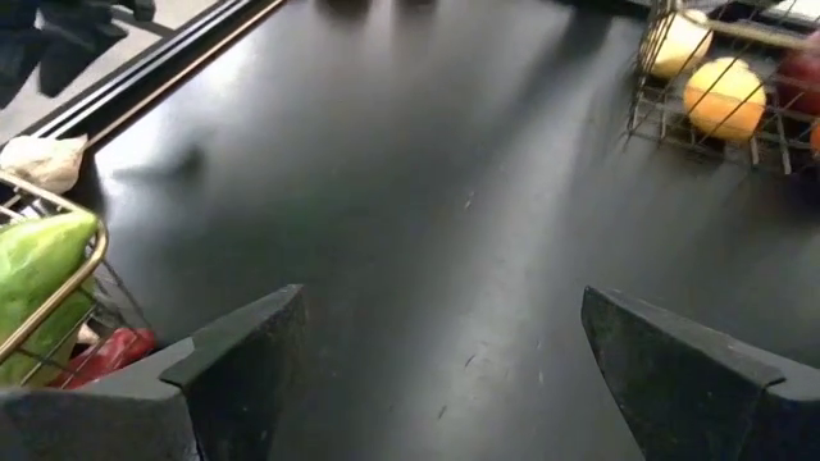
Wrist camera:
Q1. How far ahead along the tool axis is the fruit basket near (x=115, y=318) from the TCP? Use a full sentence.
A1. The remaining forward travel before the fingers are even with the fruit basket near (x=115, y=318) is 5.6 inches.

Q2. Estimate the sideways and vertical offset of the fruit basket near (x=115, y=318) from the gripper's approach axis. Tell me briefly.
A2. It's 8.3 inches left and 3.6 inches down.

